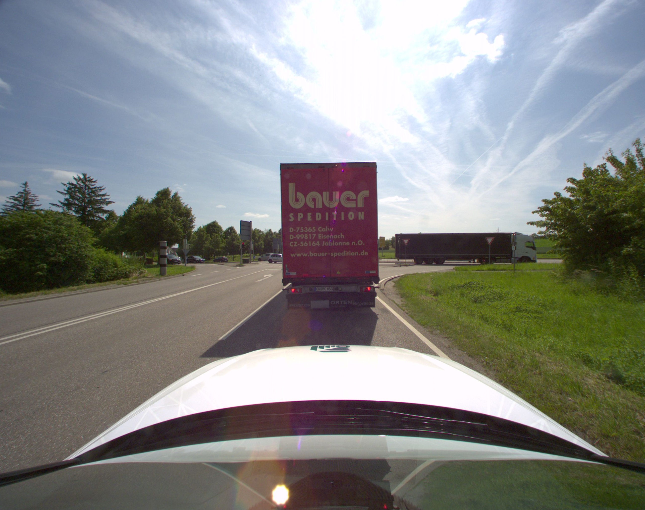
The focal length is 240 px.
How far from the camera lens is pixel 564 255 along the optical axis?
1195 centimetres

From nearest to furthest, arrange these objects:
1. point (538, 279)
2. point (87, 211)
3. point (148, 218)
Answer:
1. point (538, 279)
2. point (148, 218)
3. point (87, 211)

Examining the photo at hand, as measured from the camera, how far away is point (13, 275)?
12.3 m

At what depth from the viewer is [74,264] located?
13964 millimetres

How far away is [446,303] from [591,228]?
23.8 feet

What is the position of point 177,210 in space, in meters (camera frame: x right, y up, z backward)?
(-19.03, 5.45, -30.61)

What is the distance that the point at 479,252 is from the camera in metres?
30.1

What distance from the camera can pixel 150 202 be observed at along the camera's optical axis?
1148 inches

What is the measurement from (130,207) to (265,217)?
35.7 metres

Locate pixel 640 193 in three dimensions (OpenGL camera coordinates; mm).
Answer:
(8461, 1612, -6512)

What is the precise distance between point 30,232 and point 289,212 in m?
16.3

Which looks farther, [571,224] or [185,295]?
[571,224]

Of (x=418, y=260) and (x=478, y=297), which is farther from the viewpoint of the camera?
(x=418, y=260)

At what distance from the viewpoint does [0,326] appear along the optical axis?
538cm

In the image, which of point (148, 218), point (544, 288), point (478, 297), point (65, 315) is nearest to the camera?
point (65, 315)

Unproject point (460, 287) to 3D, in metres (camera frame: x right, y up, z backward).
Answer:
(5.94, -1.47, -10.72)

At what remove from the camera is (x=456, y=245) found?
30640 mm

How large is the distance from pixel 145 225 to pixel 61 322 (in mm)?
26686

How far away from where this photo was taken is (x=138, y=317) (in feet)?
19.4

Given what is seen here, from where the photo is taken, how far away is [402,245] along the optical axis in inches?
1266

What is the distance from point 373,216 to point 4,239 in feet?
63.1

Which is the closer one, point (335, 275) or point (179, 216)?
point (335, 275)

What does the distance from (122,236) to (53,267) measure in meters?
18.8
